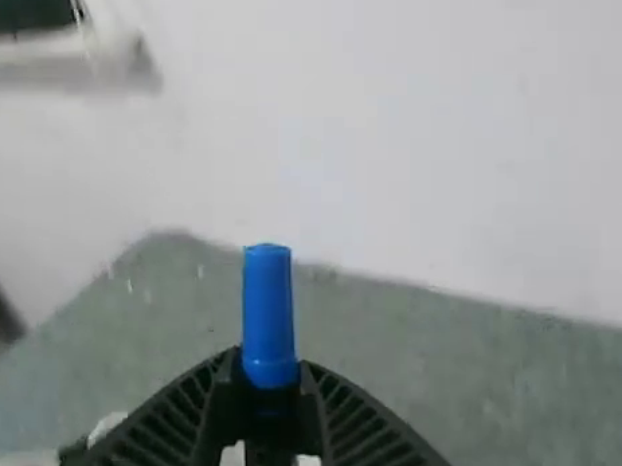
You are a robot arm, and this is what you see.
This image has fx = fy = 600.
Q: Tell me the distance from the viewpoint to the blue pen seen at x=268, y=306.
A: 12.0 centimetres
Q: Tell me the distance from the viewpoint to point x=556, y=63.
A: 43.0 centimetres
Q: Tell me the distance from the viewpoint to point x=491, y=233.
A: 54.0 centimetres
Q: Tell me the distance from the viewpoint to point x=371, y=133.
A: 55.1 centimetres
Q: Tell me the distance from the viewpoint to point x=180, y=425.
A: 10.2 centimetres
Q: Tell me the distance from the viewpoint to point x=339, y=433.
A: 10.1 centimetres
